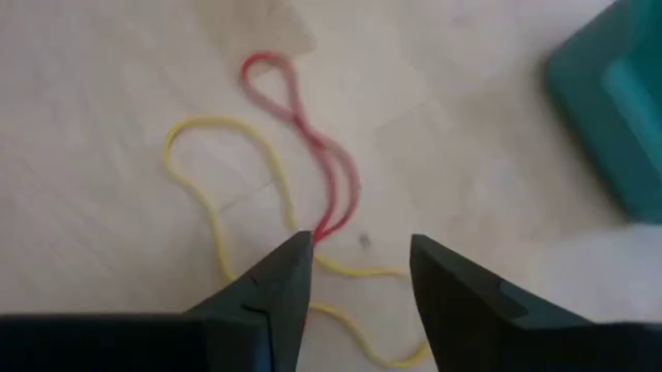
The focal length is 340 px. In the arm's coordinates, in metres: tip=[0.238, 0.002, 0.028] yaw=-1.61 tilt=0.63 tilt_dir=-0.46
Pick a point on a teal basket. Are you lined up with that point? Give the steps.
Teal basket: at (603, 73)
Spot straight below the gripper: (329, 247)
Gap right in the image: about 0.148 m
Gap up in the image: about 0.096 m
Image right, in the arm's axes = (cos(yaw), sin(yaw)) = (cos(-1.61), sin(-1.61)) = (-0.039, -0.999)
Image up, in the arm's axes = (-sin(yaw), cos(yaw)) = (0.999, -0.039)
Move = gap right * image right + gap up * image up = 0.148 * (-0.039, -0.999) + 0.096 * (0.999, -0.039) = (0.090, -0.152) m
Goal = tip + move = (0.238, 0.002) + (0.090, -0.152) = (0.328, -0.150) m
Length of the move = sqrt(0.090^2 + (-0.152)^2) = 0.177 m
Lined up (within 0.02 m)? 0.177 >= 0.02, so no
